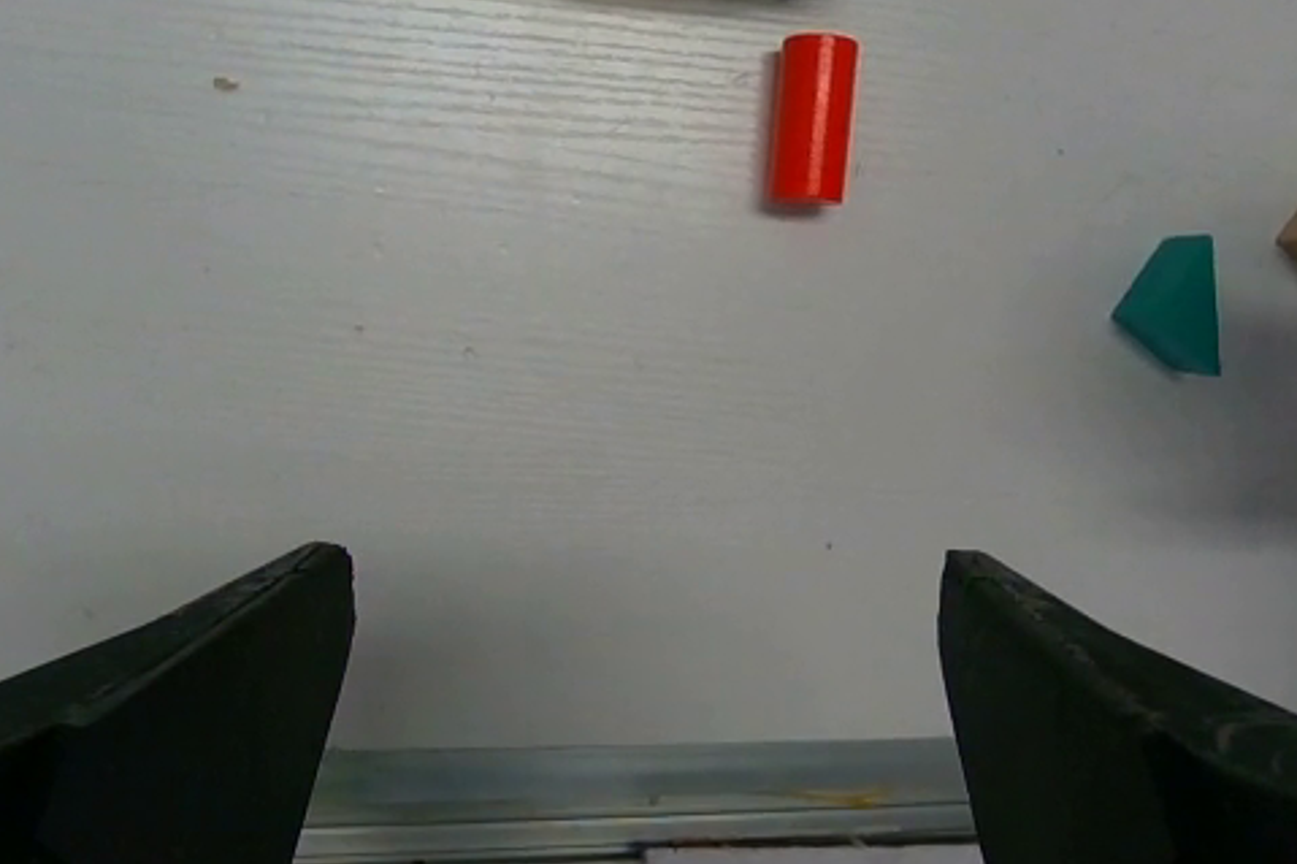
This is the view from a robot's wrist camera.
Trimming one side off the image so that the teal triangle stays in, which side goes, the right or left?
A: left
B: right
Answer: A
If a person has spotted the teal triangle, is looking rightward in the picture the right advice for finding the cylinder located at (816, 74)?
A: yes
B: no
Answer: B
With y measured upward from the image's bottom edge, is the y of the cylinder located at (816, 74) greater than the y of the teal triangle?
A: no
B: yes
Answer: B
